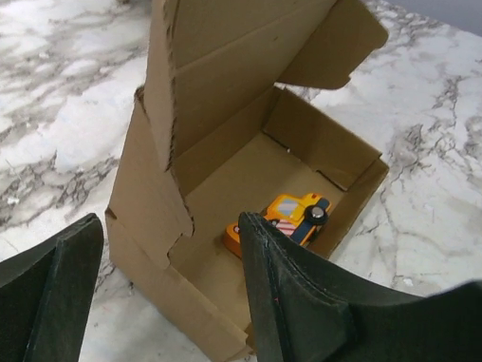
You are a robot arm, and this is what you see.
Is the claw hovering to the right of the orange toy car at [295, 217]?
no
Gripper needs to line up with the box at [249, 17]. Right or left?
right
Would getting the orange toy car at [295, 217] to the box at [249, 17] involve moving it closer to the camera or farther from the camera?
closer
